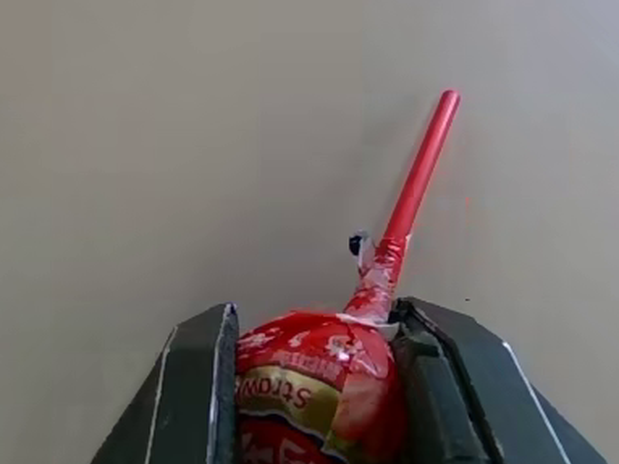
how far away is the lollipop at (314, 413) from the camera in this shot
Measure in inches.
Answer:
3.0
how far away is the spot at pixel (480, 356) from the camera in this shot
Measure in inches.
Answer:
2.9
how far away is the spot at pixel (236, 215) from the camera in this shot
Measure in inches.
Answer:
4.9
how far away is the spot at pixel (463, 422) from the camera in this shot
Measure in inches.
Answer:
2.6
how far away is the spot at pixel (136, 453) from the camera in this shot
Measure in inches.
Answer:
2.4
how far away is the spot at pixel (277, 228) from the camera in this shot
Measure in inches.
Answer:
4.8
